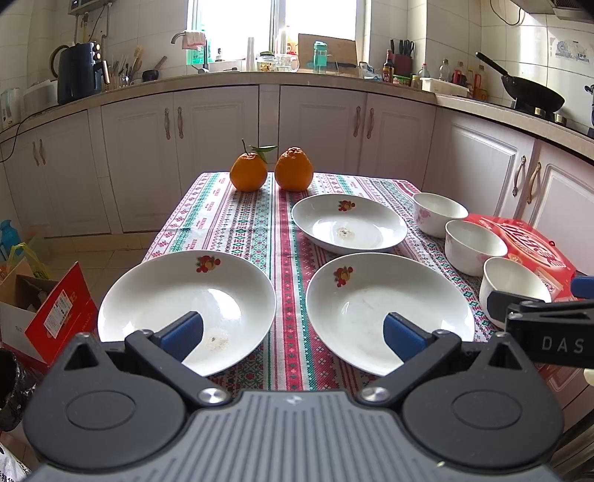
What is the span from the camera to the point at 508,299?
12.9cm

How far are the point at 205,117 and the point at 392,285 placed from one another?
1069 millimetres

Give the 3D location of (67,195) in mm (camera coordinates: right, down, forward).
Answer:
(-1225, -289, 1107)

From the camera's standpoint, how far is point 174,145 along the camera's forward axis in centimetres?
109.3

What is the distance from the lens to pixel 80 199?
1136 millimetres

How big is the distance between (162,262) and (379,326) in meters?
0.259

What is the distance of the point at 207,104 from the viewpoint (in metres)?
1.017

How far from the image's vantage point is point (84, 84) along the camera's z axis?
2.807 ft

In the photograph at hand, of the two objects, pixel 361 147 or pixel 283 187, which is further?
pixel 361 147

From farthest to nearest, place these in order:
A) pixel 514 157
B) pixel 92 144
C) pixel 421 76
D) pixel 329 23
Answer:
pixel 329 23, pixel 421 76, pixel 92 144, pixel 514 157

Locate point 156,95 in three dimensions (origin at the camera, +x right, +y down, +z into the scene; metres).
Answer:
(-0.592, -0.661, 0.950)

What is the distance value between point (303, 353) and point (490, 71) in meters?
1.839

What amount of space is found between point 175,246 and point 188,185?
0.927 meters

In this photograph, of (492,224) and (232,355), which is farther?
(492,224)

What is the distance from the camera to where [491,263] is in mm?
299

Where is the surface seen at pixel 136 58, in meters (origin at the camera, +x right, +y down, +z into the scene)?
(-0.930, -1.127, 1.139)

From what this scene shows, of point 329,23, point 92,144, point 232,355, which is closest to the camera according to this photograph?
point 232,355

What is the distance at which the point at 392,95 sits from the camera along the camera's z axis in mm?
1038

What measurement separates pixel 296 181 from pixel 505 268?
0.422 metres

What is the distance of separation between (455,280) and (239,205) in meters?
0.399

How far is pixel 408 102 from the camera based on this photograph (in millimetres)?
1080

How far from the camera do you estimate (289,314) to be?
291 mm

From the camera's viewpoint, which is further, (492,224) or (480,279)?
(492,224)
